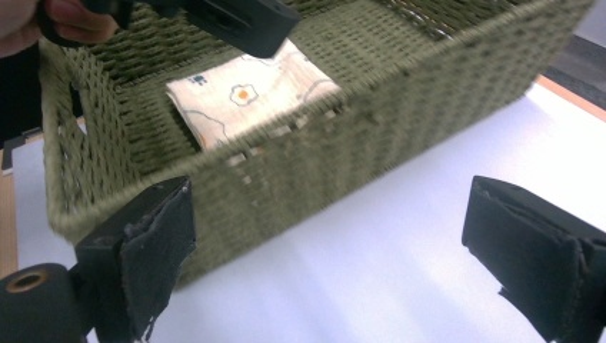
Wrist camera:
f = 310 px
The cloth located at (250, 97) has a depth from the camera of 0.304 m.
The cloth located at (250, 97) and point (333, 35) are 0.159 m apart.
Of the pair point (333, 227) and point (333, 35), the one farther out is point (333, 35).
The estimated depth of point (528, 249) from the camera is 0.070 m.
